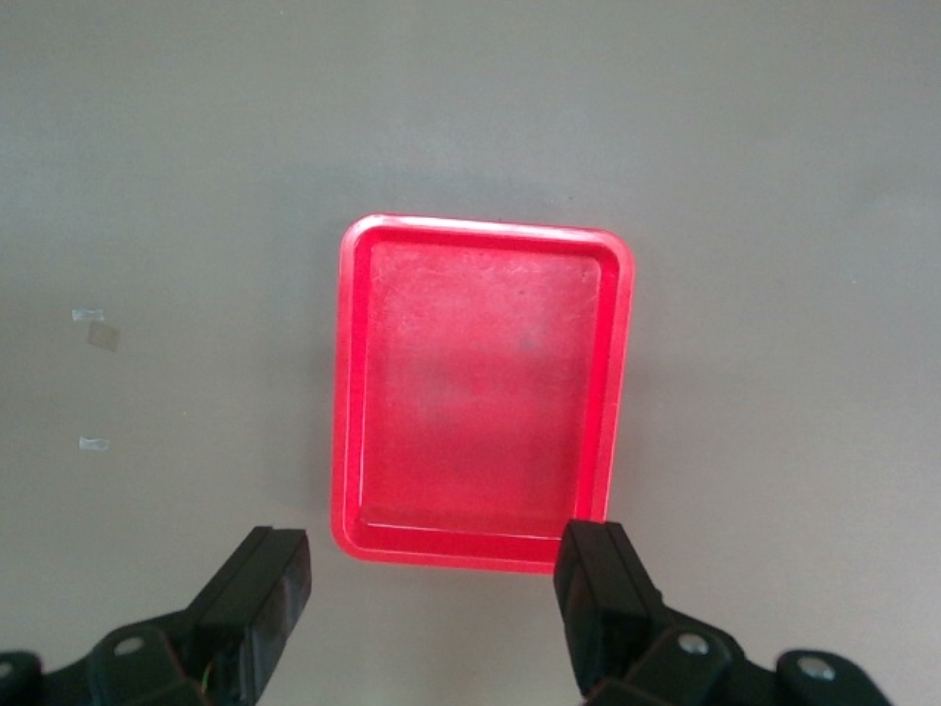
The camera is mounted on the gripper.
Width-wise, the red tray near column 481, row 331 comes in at 26.2 centimeters.
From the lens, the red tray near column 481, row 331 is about 54.6 centimeters away.
